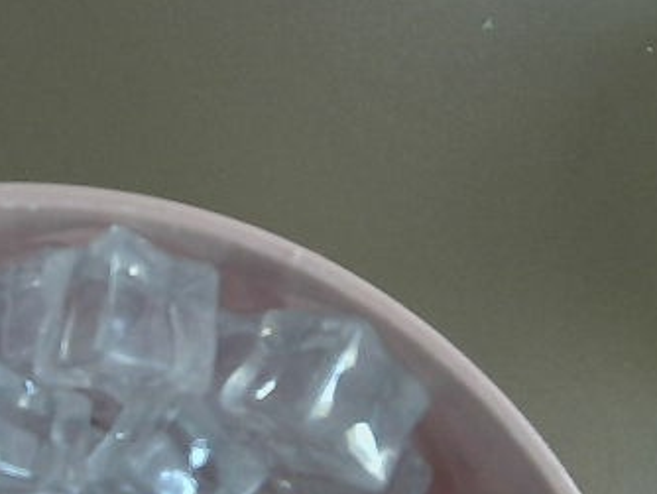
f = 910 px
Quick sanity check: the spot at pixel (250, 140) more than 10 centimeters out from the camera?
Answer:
yes
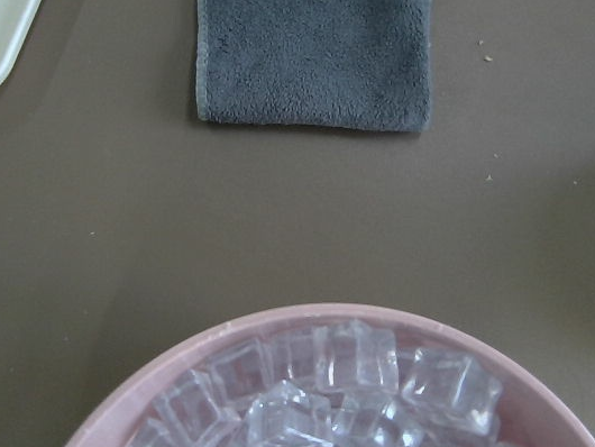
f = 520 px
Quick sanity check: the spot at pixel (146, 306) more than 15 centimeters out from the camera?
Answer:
yes
